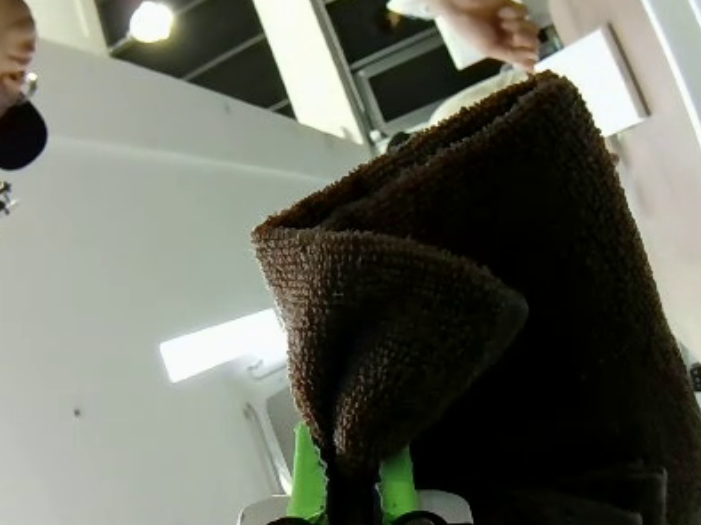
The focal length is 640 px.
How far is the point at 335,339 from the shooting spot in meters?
0.120

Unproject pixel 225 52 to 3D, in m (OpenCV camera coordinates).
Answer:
(-1.273, -2.151, 6.311)

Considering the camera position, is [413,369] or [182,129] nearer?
[413,369]

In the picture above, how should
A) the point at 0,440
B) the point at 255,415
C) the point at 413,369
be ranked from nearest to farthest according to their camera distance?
the point at 413,369 → the point at 0,440 → the point at 255,415

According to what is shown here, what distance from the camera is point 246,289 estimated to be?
3.619 m

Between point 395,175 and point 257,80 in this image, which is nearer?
point 395,175

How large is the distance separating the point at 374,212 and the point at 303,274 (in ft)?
0.062

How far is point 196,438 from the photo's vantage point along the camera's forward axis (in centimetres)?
276.8

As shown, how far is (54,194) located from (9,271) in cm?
43.5

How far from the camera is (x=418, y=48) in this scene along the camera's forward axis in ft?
20.892

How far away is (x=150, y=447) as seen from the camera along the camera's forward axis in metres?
2.474

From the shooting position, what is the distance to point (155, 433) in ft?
8.337

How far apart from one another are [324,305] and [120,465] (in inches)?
97.37

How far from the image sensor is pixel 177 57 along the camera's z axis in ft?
20.478

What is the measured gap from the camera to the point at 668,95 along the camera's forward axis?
0.507 metres

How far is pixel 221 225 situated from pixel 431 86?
3632mm

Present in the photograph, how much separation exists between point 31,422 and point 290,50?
515.3 cm

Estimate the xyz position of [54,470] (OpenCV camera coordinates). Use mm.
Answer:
(-1024, 725, 2008)

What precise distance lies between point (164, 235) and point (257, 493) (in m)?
1.337

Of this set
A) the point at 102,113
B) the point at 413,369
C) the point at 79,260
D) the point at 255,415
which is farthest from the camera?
the point at 255,415

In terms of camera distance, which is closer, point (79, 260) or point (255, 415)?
point (79, 260)

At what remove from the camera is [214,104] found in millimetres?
3951

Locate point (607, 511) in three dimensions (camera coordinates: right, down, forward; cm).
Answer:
(5.6, 5.3, 12.5)
